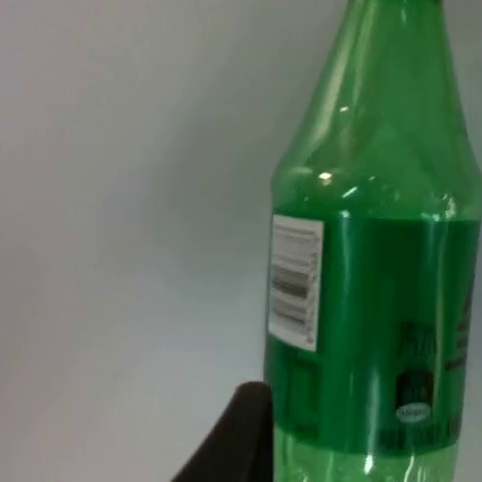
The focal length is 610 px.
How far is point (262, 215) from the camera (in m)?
0.216
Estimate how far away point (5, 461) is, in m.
0.226
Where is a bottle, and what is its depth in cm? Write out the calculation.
Pixel: (376, 301)
Opposite edges: (271, 237), (478, 246)
Size in the image = √((478 − 271)² + (246 − 237)²) = 207 px
Real size ≈ 5.8 cm
Depth = focal length × real size / size in the image = 610 × 5.8 / 207 = 17.1 cm
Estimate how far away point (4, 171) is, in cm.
21.4
